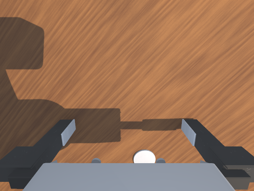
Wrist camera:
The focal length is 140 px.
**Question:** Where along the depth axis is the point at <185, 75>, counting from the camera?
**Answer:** Its depth is about 132 mm.

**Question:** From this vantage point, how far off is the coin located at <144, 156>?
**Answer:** The depth is 156 mm.

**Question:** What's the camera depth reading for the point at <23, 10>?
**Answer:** Its depth is about 117 mm.

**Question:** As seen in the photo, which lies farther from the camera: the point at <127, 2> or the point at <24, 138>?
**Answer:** The point at <24, 138> is further.

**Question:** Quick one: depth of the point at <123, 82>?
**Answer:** The depth is 134 mm.

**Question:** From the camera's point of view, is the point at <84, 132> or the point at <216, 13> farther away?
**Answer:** It's the point at <84, 132>.

